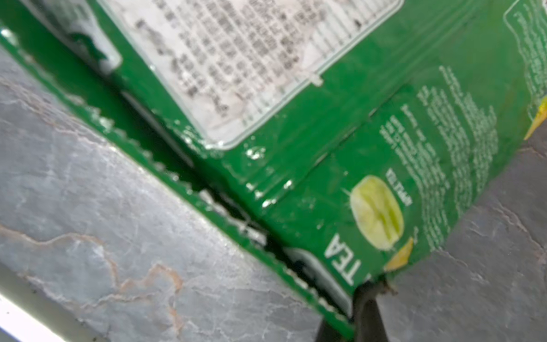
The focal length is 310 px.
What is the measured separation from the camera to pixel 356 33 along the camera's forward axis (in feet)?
0.228

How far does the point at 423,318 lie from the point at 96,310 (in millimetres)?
132

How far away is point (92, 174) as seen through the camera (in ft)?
0.485

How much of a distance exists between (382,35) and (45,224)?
0.483 ft

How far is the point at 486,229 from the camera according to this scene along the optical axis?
0.123 meters

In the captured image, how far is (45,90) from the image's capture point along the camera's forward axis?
148 mm

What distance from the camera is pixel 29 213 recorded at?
15.3 cm

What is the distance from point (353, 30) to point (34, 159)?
13.8cm

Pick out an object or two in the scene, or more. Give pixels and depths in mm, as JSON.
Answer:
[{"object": "green packet", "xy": [304, 72], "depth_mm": 68}]

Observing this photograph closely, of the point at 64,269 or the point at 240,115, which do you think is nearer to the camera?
the point at 240,115

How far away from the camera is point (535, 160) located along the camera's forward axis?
4.59 inches

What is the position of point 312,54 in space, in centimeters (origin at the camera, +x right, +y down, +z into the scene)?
(0.9, -2.5, 6.9)

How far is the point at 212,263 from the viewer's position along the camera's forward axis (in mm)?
144

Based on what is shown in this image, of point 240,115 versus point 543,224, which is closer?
point 240,115

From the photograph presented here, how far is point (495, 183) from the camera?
121 millimetres

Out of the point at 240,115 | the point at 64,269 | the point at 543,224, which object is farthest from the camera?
the point at 64,269

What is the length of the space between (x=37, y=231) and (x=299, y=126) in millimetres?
130

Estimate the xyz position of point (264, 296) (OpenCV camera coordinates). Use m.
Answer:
(-0.001, 0.047, 0.141)
